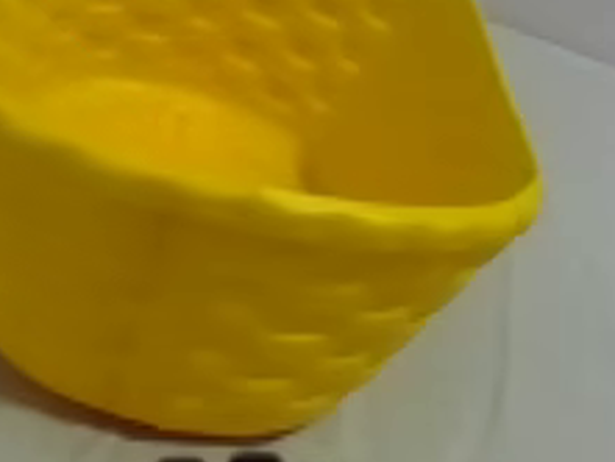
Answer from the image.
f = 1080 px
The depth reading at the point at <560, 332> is four hundred eighty-nine millimetres.
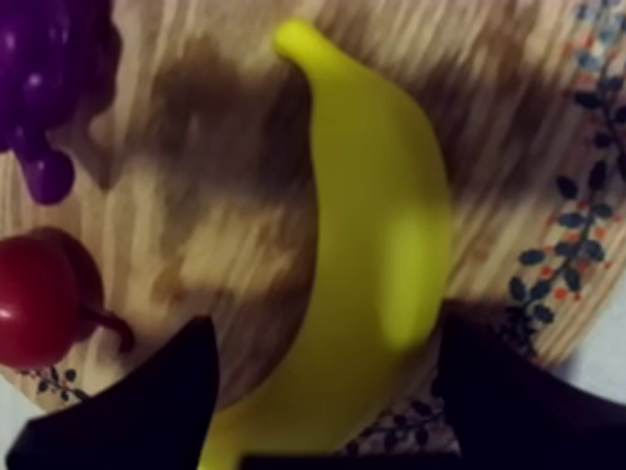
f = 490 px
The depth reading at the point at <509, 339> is one hundred forty-eight millimetres.
